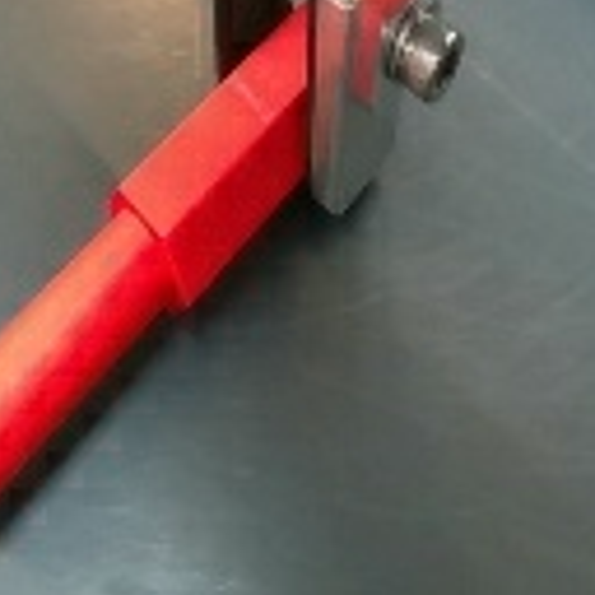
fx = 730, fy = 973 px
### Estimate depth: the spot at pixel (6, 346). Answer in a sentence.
The depth is 0.127 meters.

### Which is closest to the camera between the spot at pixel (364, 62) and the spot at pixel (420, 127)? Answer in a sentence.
The spot at pixel (364, 62) sits closer.

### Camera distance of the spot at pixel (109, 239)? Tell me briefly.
Around 0.135 meters.

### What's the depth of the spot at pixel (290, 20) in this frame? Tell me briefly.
Maybe 0.151 meters.

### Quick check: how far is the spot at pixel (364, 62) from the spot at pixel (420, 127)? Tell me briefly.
approx 0.032 meters

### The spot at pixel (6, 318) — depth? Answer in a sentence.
Its depth is about 0.134 meters.

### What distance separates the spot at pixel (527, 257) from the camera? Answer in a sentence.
It's about 0.148 meters away.

